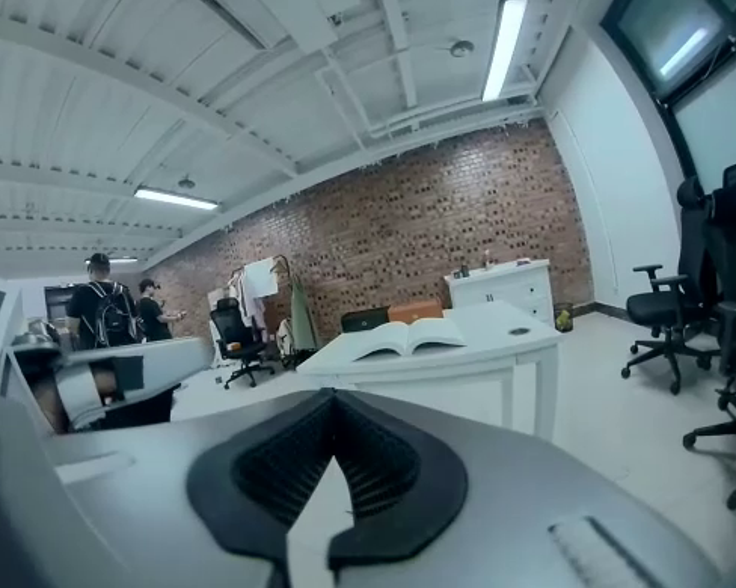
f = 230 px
Can you measure the surface at (531, 217) to the surface at (392, 385), in metres?
Answer:
2.65 m
Which one is closer up, the surface at (205, 115) or the surface at (531, 217)?
Answer:
the surface at (205, 115)
Which is the closer of the two, the surface at (171, 225) or the surface at (474, 287)?
Answer:
the surface at (474, 287)
